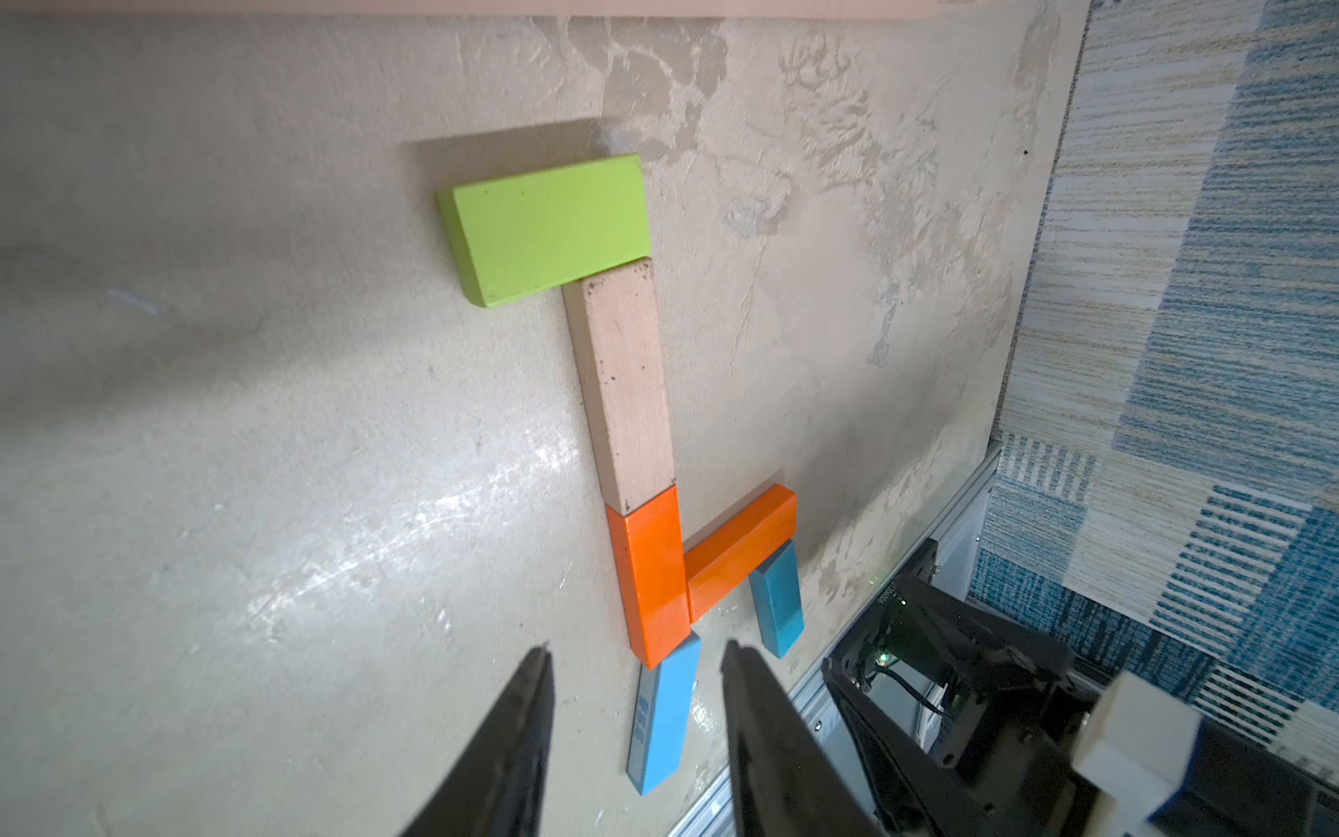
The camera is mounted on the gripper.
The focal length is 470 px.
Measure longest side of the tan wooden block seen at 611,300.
84 millimeters
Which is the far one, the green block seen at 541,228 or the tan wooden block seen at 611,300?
The tan wooden block
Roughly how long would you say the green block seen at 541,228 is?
59 millimeters
